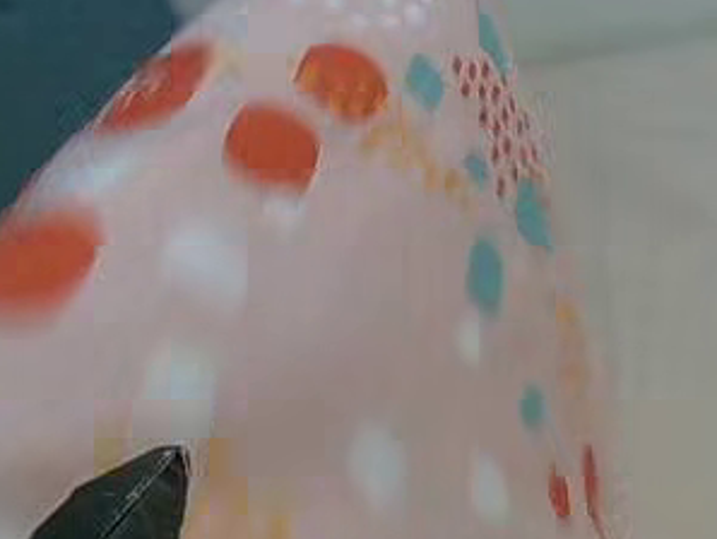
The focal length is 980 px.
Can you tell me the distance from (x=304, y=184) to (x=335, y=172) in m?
0.012

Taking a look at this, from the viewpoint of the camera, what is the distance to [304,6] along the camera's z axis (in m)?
0.262

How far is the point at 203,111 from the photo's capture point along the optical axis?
22.9cm

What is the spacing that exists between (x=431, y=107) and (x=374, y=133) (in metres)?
0.031

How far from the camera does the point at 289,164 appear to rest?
0.233 meters

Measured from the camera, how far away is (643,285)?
639mm

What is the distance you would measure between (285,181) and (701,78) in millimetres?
716

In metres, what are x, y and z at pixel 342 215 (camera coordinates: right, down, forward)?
(-0.003, -0.013, 0.235)

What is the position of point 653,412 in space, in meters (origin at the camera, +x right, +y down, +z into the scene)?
(0.168, 0.081, 0.543)

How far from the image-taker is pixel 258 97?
0.242 m

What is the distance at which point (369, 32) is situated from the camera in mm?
262

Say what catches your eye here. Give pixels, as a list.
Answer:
- pillow [333,311]

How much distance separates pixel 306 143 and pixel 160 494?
5.86 inches

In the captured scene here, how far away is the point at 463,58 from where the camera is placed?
283mm

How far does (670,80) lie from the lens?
859 millimetres
